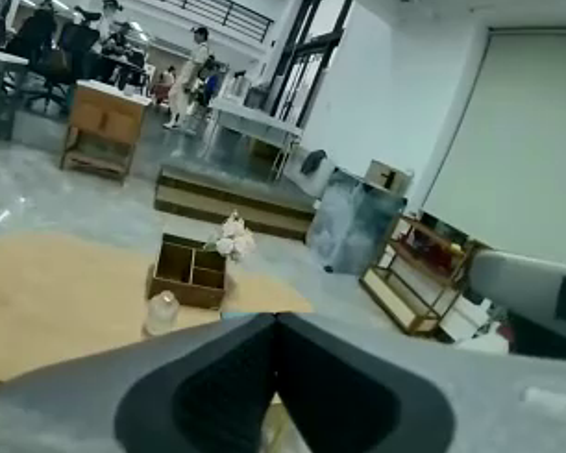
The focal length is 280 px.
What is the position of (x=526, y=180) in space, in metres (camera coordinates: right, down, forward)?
(1.688, -0.243, 1.598)

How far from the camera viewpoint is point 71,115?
169.8 cm

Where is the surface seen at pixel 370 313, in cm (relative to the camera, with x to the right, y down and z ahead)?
(60.1, 60.9, 191.5)

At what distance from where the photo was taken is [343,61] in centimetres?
323.0

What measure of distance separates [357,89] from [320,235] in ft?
5.977

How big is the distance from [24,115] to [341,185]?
2.911 m

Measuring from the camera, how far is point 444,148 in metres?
2.114

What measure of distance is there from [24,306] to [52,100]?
3176 millimetres

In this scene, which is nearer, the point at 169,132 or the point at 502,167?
the point at 502,167

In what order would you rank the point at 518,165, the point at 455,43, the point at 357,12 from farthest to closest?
the point at 357,12 > the point at 455,43 > the point at 518,165

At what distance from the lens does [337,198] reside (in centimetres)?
228.2

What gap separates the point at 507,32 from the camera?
5.274 feet

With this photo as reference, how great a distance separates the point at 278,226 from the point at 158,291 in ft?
6.195

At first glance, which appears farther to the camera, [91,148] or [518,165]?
[91,148]

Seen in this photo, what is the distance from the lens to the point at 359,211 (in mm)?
2095

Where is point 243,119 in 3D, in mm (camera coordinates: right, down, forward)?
(-480, -1294, 3189)

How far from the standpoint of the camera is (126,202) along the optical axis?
6.307 ft

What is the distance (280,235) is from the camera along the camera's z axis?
8.364 feet

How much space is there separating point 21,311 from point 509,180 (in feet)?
8.308

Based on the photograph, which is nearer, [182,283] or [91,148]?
[182,283]

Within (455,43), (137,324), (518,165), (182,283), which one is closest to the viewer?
(137,324)

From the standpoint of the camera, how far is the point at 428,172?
2172 mm

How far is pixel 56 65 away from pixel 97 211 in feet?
6.043
